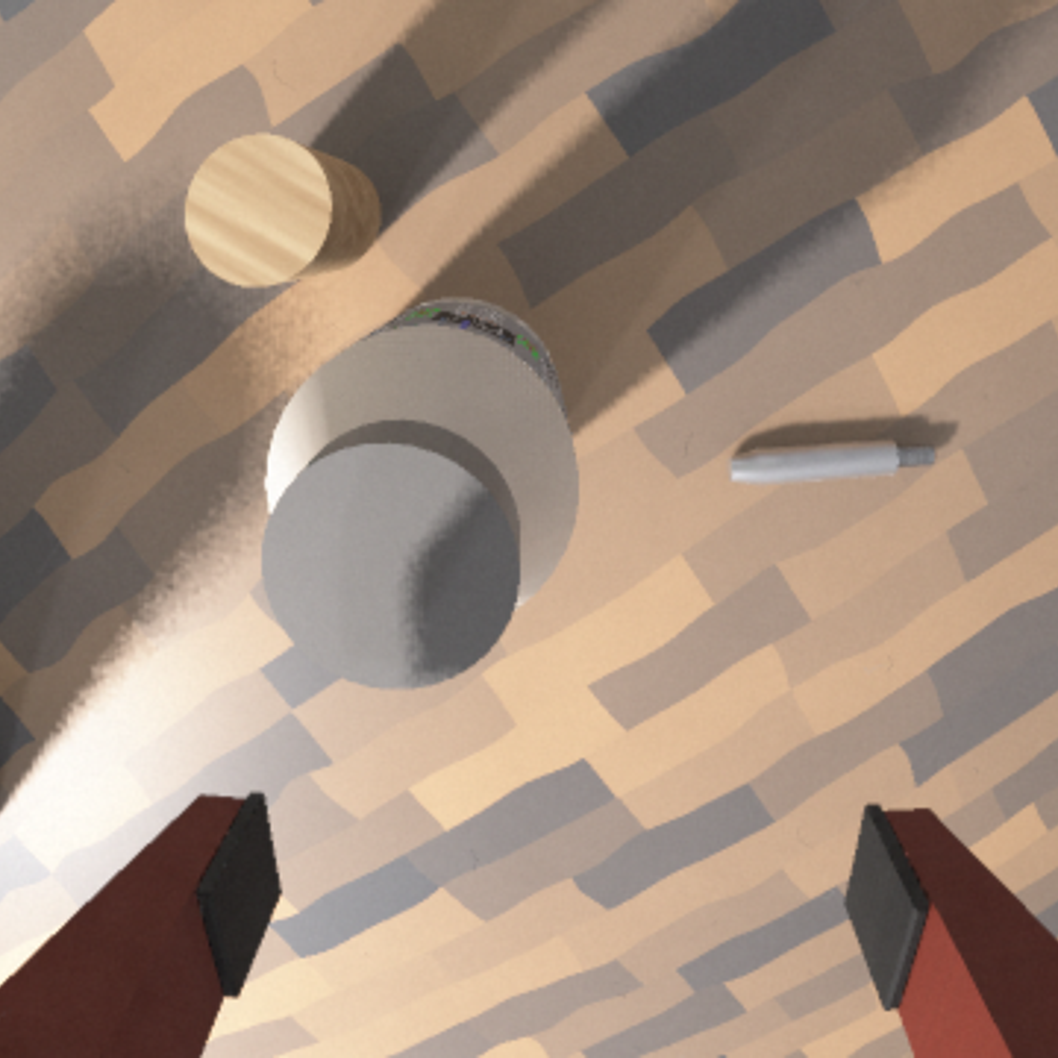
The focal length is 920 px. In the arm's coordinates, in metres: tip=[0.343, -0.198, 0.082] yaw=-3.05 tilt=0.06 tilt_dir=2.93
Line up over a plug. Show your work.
Plug: at (827, 462)
Where the gripper would land: (541, 512)
Offset right in the picture ≈ 0.066 m
Offset up in the picture ≈ 0.015 m
Picture right, in the arm's axes = (cos(yaw), sin(yaw)) = (cos(-3.05), sin(-3.05)) = (-0.996, -0.091)
Picture up, in the arm's axes = (-sin(yaw), cos(yaw)) = (0.091, -0.996)
Move = offset right × picture right + offset up × picture up = 0.066 × (-0.996, -0.091) + 0.015 × (0.091, -0.996) = (-0.064, -0.021) m
Target = tip + move = (0.343, -0.198) + (-0.064, -0.021) = (0.279, -0.219) m
Length of the move = √((-0.064)² + (-0.021)²) = 0.067 m
Lined up already (within 0.02 m)? 0.067 ≥ 0.02, so no
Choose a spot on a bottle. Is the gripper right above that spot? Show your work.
Bottle: at (415, 498)
Where the gripper would land: (541, 512)
Offset right in the picture ≈ -0.016 m
Offset up in the picture ≈ 0.035 m
Picture right, in the arm's axes = (cos(yaw), sin(yaw)) = (cos(-3.05), sin(-3.05)) = (-0.996, -0.091)
Picture up, in the arm's axes = (-sin(yaw), cos(yaw)) = (0.091, -0.996)
Move = offset right × picture right + offset up × picture up = -0.016 × (-0.996, -0.091) + 0.035 × (0.091, -0.996) = (0.019, -0.033) m
Target = tip + move = (0.343, -0.198) + (0.019, -0.033) = (0.362, -0.231) m
Length of the move = √(0.019² + (-0.033)²) = 0.038 m
Lined up (within 0.02 m)? 0.038 ≥ 0.02, so no
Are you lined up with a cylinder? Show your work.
Cylinder: at (277, 213)
Where the gripper would land: (541, 512)
Offset right in the picture ≈ -0.046 m
Offset up in the picture ≈ 0.068 m
Picture right, in the arm's axes = (cos(yaw), sin(yaw)) = (cos(-3.05), sin(-3.05)) = (-0.996, -0.091)
Picture up, in the arm's axes = (-sin(yaw), cos(yaw)) = (0.091, -0.996)
Move = offset right × picture right + offset up × picture up = -0.046 × (-0.996, -0.091) + 0.068 × (0.091, -0.996) = (0.052, -0.064) m
Target = tip + move = (0.343, -0.198) + (0.052, -0.064) = (0.395, -0.262) m
Length of the move = √(0.052² + (-0.064)²) = 0.082 m
Lined up (within 0.02 m)? 0.082 ≥ 0.02, so no
